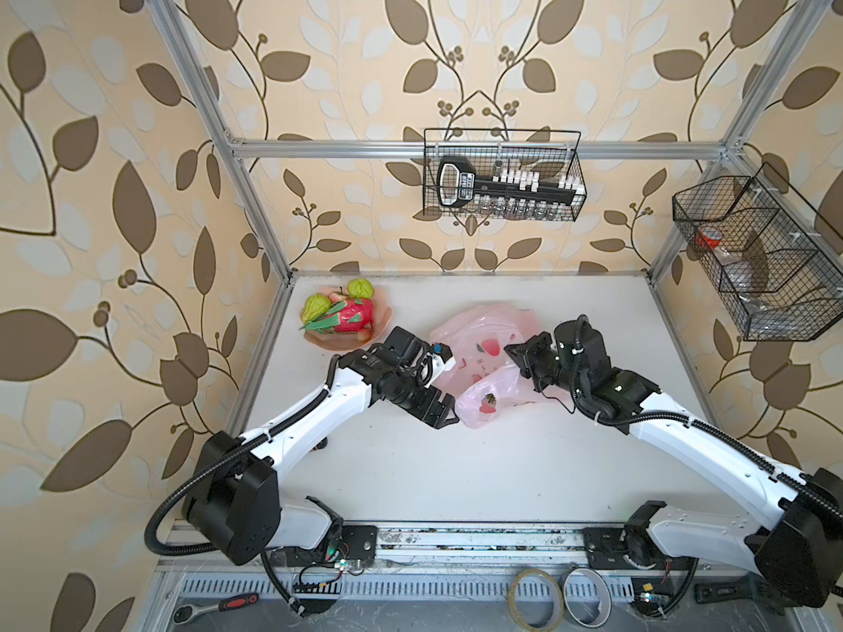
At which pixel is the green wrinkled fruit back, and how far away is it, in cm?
(361, 288), 106.8 cm
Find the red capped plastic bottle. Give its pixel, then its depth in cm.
(711, 235), 89.3 cm
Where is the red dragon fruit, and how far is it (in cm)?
(353, 314), 101.3 cm
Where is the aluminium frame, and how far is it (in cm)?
(786, 328), 66.3 cm
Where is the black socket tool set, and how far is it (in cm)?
(545, 196), 86.0 cm
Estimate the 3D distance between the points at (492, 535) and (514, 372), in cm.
34.0
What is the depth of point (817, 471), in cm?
42.8
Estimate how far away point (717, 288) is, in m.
0.767
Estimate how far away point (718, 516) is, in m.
0.552
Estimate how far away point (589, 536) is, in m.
0.762
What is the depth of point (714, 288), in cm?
77.5
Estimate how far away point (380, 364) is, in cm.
60.3
